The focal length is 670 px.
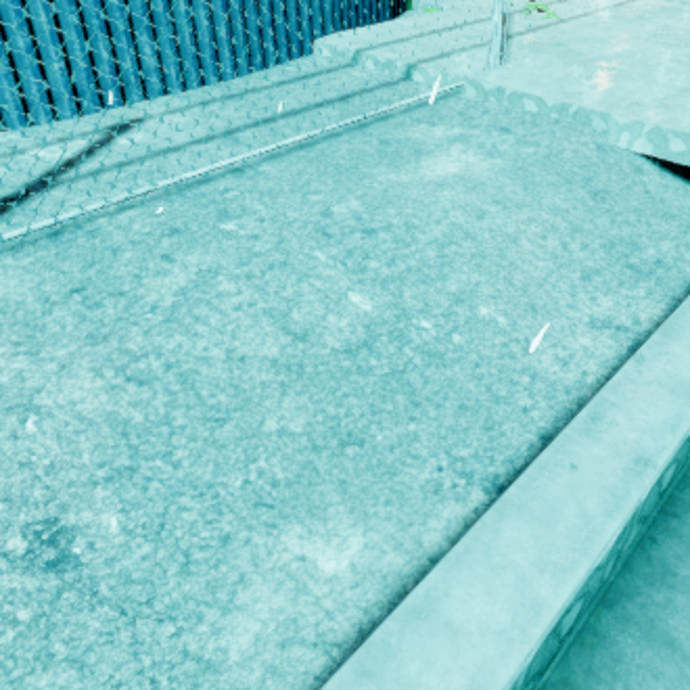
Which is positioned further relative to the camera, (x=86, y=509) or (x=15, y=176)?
(x=15, y=176)

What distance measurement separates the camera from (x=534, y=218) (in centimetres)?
405

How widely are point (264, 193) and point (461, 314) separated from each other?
5.13 feet

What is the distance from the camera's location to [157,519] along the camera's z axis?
8.45 ft

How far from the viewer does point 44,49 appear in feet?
16.7

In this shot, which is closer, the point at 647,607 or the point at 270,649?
the point at 647,607

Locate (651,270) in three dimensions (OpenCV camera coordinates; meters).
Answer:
(1.87, -0.45, 3.83)

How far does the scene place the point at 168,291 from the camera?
3.38 metres

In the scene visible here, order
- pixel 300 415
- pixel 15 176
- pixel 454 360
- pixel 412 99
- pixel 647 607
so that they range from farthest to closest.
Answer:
pixel 412 99 > pixel 15 176 > pixel 454 360 > pixel 300 415 > pixel 647 607

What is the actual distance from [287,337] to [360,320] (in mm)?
369

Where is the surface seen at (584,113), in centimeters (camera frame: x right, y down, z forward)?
(190, -183, 489)

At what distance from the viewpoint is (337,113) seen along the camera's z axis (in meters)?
5.35

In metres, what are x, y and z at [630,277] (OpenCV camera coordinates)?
(1.71, -0.41, 3.79)

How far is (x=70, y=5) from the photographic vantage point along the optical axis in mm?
5029

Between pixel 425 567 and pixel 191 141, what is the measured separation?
3669mm

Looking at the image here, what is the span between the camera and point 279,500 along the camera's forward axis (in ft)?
8.83

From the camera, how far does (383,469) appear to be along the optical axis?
111 inches

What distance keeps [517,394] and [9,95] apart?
4.39 metres

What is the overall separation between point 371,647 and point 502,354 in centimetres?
184

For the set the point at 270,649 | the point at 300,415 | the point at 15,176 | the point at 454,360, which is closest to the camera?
the point at 270,649

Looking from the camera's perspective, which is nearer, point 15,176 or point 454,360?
point 454,360

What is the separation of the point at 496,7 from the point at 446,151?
1890mm

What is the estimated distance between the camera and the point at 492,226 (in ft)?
12.9
